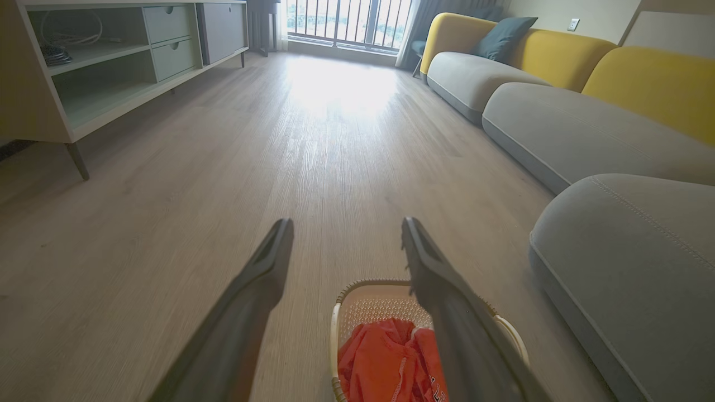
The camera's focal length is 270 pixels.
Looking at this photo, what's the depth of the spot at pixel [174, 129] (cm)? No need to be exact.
125
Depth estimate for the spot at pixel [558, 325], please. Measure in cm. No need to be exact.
65
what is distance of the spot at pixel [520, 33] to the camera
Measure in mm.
2200
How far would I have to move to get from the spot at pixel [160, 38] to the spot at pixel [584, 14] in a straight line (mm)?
2803
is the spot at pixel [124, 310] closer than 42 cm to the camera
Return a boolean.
False
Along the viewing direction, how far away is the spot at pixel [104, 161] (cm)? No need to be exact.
97
